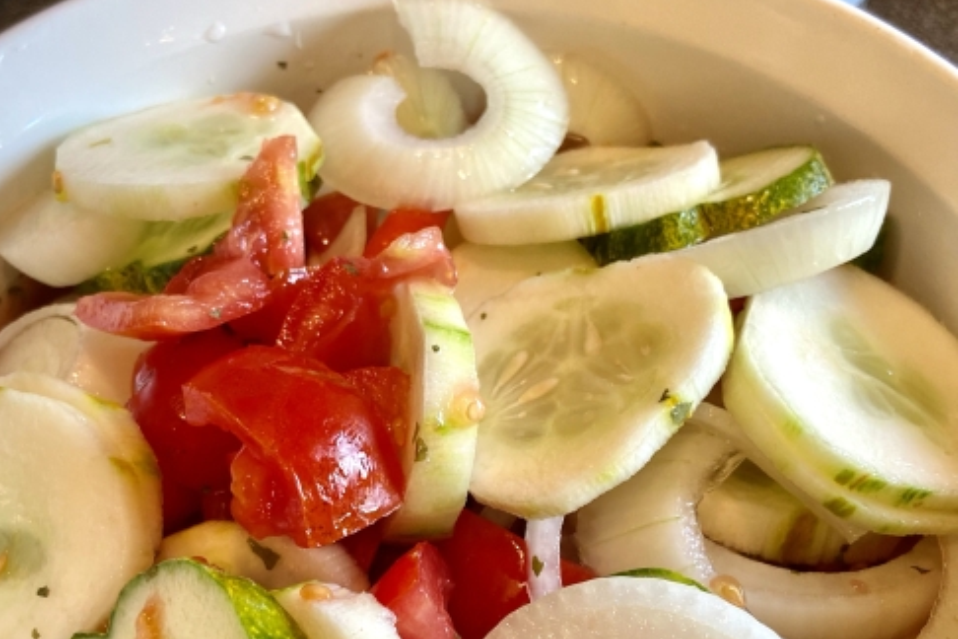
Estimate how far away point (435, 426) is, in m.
0.255
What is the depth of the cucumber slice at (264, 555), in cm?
26.2
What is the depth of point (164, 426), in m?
0.282
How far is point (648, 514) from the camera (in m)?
0.276
